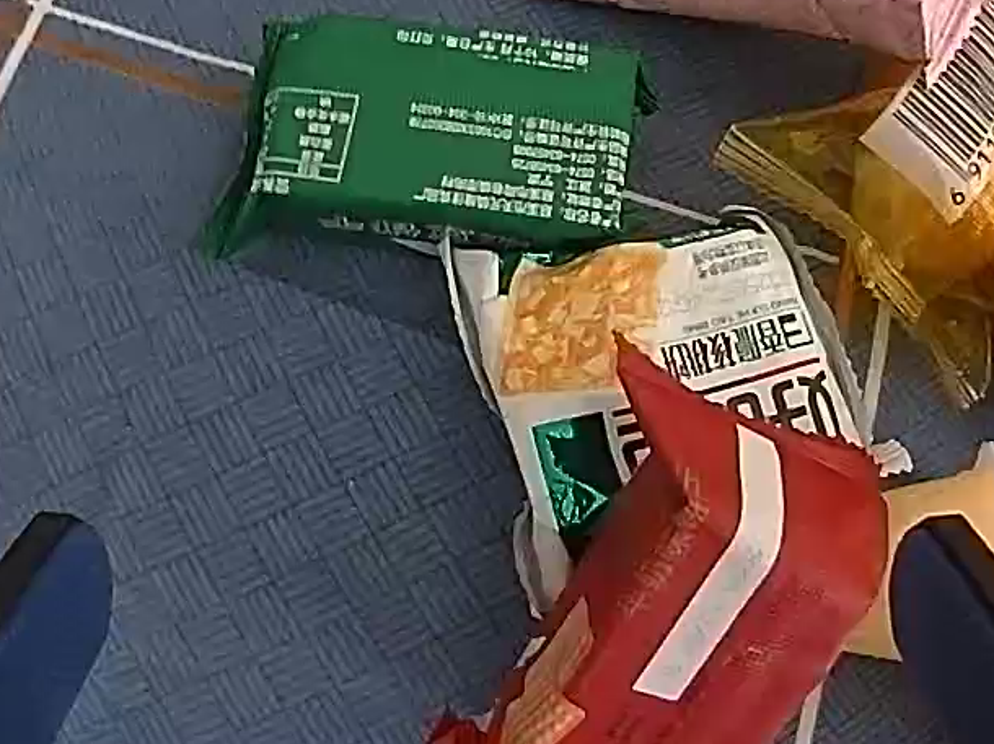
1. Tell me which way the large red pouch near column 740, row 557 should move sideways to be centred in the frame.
Left
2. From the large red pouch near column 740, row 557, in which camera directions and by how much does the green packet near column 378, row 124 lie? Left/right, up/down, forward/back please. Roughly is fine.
Left 0.06 metres, up 0.07 metres and forward 0.05 metres
